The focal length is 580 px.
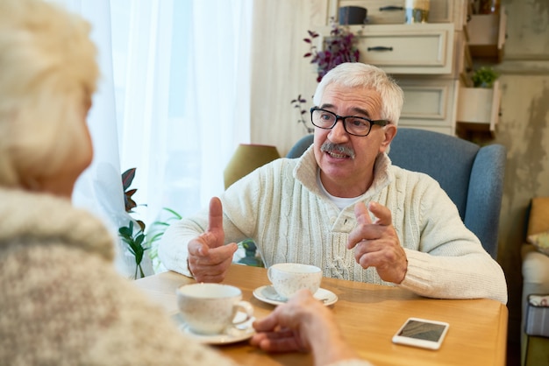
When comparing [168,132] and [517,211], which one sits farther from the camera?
[517,211]

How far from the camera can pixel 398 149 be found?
2309mm

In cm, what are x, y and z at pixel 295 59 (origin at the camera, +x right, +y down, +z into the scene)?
(13, -77, 361)

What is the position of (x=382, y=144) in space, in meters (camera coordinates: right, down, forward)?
(0.34, -0.12, 1.85)

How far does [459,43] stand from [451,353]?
2.47 m

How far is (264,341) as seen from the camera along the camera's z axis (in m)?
0.90

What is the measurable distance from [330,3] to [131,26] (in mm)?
1515

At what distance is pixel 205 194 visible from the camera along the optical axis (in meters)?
3.05

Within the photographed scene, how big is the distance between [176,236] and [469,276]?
723 mm

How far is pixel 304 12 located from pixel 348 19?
0.43 metres

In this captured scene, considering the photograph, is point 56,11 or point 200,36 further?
point 200,36

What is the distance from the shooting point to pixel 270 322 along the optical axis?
35.7 inches

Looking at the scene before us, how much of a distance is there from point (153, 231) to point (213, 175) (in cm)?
63

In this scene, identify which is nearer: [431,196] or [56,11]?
[56,11]

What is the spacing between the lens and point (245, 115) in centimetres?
358

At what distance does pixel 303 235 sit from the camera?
1730mm

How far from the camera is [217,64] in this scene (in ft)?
10.2

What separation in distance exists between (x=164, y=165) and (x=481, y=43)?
217cm

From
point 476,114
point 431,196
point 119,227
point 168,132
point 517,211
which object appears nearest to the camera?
point 431,196

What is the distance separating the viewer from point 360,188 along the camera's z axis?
1.79m

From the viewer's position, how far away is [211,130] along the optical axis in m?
3.05

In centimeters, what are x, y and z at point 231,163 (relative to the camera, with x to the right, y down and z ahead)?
(-21, -10, 292)

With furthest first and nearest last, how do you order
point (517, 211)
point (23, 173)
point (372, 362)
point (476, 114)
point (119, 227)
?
point (517, 211) > point (476, 114) > point (119, 227) > point (372, 362) > point (23, 173)
